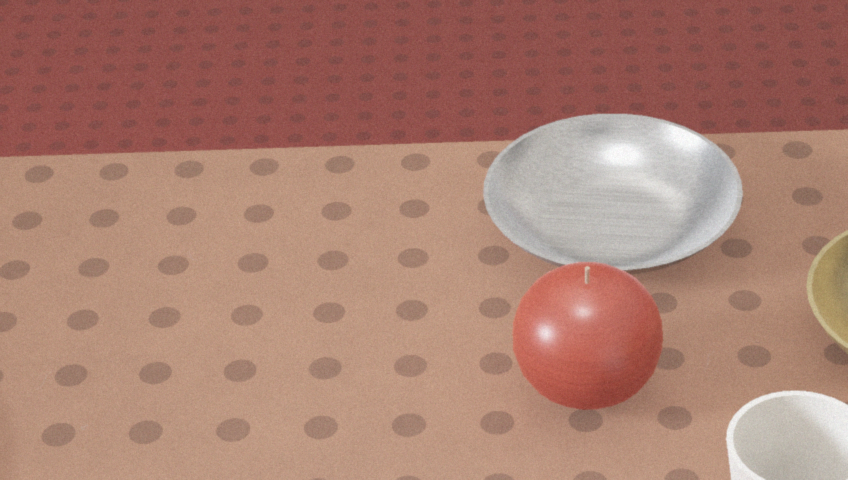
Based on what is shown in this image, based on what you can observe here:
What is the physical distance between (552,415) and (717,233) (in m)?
0.16

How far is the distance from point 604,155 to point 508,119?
46.78 inches

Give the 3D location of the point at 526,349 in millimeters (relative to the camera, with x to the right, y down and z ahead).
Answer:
(56, 60, 1159)

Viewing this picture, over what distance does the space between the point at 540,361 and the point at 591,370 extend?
2.9cm

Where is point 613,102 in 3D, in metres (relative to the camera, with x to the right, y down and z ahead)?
(0.229, -0.166, 2.558)

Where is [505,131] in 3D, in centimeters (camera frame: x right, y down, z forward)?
(9.7, -12.9, 252.2)

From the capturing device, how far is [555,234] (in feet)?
4.29

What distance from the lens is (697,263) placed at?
1285 millimetres

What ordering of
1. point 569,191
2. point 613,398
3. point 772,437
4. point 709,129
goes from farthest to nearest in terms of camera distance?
point 709,129 → point 569,191 → point 613,398 → point 772,437

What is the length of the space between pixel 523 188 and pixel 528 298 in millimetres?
176

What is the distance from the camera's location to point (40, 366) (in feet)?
4.07

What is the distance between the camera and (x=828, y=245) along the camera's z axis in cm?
124.0

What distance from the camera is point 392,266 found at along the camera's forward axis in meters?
1.30

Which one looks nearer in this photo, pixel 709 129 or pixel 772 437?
pixel 772 437

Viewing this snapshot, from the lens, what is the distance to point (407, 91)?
2.60m

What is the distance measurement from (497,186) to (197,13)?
1.51 metres

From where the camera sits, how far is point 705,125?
98.89 inches

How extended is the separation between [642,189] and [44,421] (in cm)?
40.2

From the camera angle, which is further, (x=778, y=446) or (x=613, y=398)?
(x=613, y=398)

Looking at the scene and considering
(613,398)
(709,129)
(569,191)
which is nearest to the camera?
(613,398)

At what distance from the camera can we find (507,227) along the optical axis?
4.227 feet

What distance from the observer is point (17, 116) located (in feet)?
8.52

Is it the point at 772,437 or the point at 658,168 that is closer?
the point at 772,437
